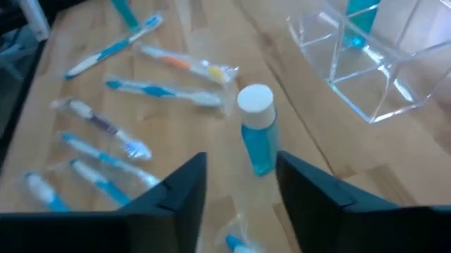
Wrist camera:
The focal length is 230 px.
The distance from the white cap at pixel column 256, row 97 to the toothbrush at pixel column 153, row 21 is 31.9 cm.
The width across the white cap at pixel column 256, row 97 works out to 1.9 cm.
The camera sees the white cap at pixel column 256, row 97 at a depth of 13.9 cm.
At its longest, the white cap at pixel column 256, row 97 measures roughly 2.8 cm.
